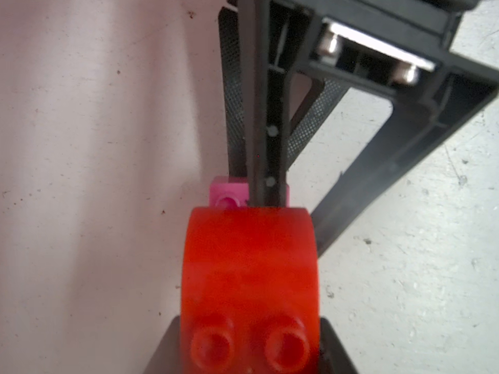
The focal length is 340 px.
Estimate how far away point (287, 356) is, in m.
0.072
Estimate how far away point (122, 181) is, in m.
0.174
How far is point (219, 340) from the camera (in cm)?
7.3
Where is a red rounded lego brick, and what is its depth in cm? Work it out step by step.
Pixel: (251, 321)
Edges: (181, 327), (319, 328)
Apparent size = sqrt((319 - 181)**2 + (328 - 327)**2) = 138 px
Physical size ~ 3.0 cm
Distance from the camera = focal length * physical size / apparent size = 340 * 3.0 / 138 = 7.4 cm
